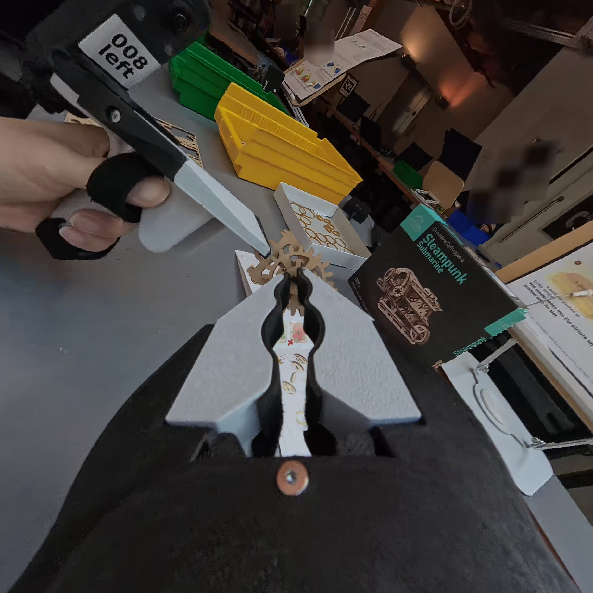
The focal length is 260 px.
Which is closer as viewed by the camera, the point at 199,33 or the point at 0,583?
the point at 0,583

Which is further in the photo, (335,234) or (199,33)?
(335,234)

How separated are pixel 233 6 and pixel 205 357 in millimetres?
6535

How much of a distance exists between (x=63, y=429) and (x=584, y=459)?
8.087 feet

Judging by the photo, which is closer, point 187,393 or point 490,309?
point 187,393

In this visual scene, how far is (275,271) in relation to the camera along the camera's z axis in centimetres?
16.7

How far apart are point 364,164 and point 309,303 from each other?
2.787 meters

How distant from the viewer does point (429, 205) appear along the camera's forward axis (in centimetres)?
202.1

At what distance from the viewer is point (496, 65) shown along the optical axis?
14.002 ft

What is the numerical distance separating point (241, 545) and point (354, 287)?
17.40 inches

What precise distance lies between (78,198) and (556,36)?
19.875ft

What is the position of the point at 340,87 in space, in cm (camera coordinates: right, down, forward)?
(76.5, -364.0, 451.9)

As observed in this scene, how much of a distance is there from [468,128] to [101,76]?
612.5cm

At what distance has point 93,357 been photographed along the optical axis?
192mm

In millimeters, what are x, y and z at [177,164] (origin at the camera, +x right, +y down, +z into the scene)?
(-62, -70, 137)

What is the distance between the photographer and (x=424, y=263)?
362 mm

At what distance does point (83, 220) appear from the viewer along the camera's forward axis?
0.165 m

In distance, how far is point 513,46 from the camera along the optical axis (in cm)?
405.7

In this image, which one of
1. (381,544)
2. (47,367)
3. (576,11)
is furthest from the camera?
(576,11)

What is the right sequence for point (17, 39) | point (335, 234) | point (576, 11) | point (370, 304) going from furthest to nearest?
point (576, 11)
point (17, 39)
point (335, 234)
point (370, 304)

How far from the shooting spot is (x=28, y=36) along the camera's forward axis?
0.496ft

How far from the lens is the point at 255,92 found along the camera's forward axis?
2.662 feet

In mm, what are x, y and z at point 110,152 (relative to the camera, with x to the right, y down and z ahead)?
(-119, -92, 166)
